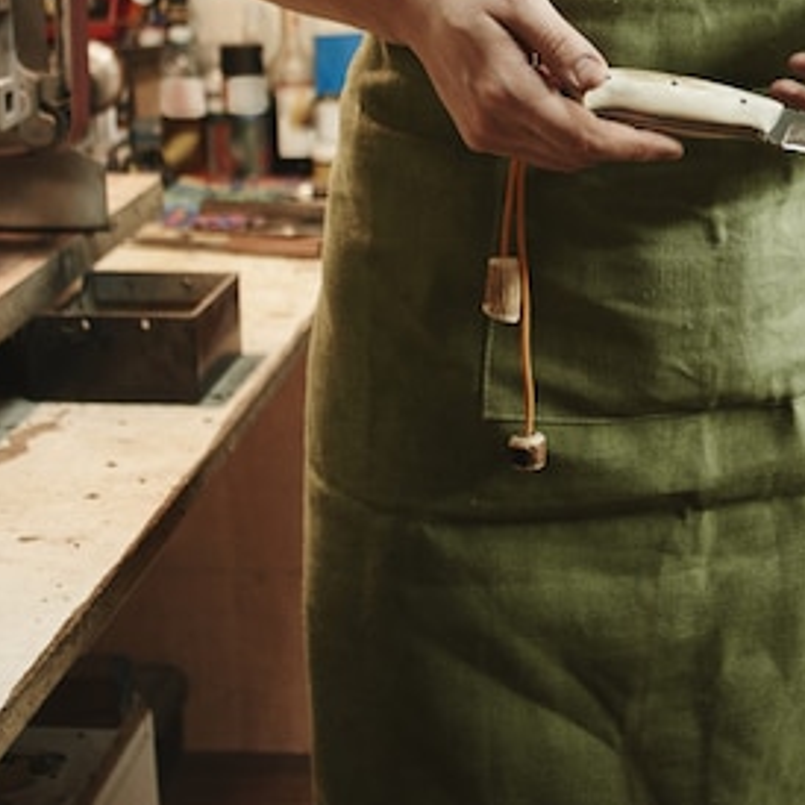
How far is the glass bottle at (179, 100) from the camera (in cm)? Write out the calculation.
Edges: (182, 23), (182, 175)
Physical size ≈ 26.6 cm
Size in pixels = 175 - 23 = 152 px
Focal length ≈ 2030 px
Distance from the camera = focal length * physical size / size in pixels = 2030 * 26.6 / 152 = 355.2 cm
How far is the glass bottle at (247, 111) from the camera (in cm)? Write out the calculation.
Edges: (243, 42), (252, 180)
Physical size ≈ 23.8 cm
Size in pixels = sqrt((252 - 243)^2 + (180 - 42)^2) = 138 px
Distance from the camera = focal length * physical size / size in pixels = 2030 * 23.8 / 138 = 350.1 cm
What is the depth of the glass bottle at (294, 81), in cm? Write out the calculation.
Edges: (287, 11), (294, 173)
Physical size ≈ 28.0 cm
Size in pixels = sqrt((294 - 287)^2 + (173 - 11)^2) = 162 px
Distance from the camera = focal length * physical size / size in pixels = 2030 * 28.0 / 162 = 350.9 cm
